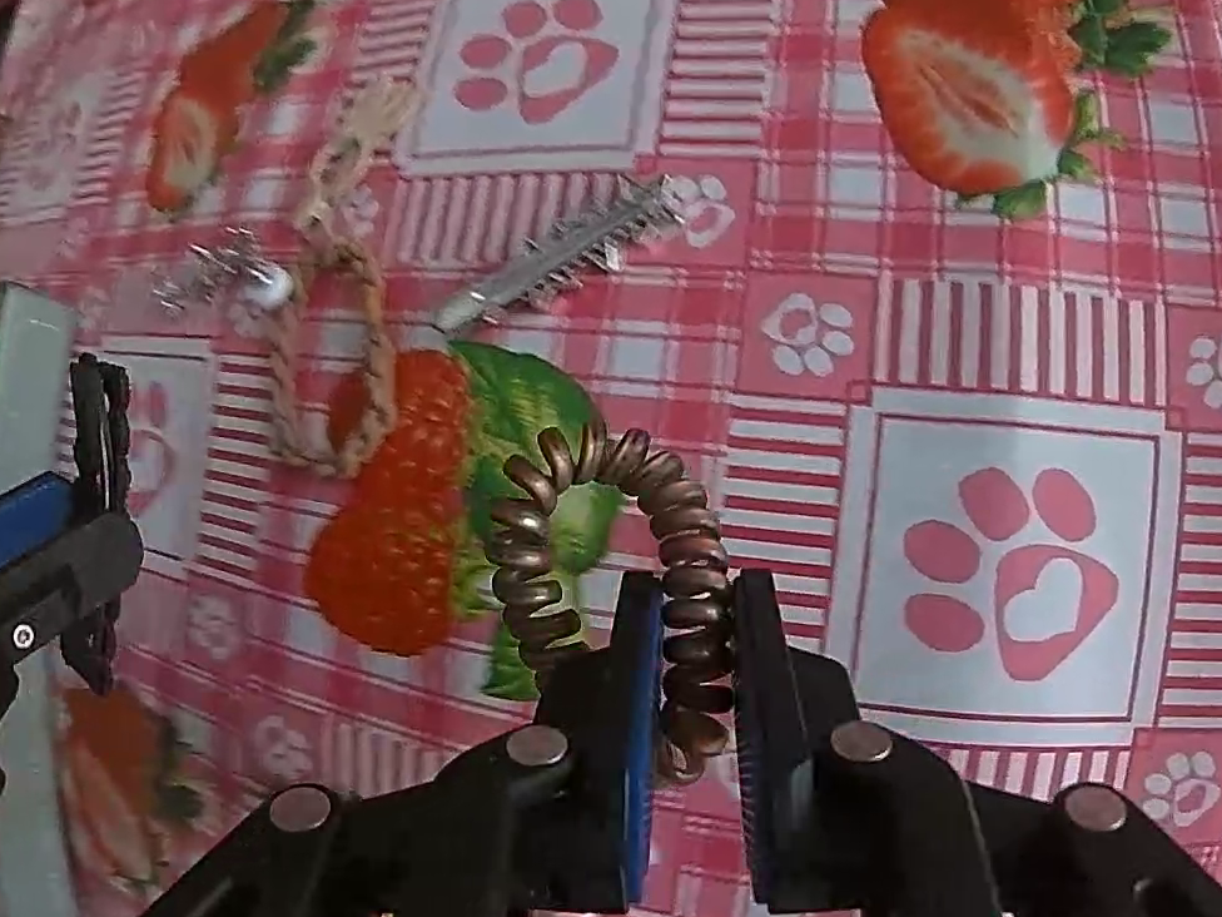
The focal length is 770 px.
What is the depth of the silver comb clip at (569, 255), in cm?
17.4
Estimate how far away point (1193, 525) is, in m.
0.14
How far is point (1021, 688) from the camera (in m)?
0.14
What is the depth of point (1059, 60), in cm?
16.0
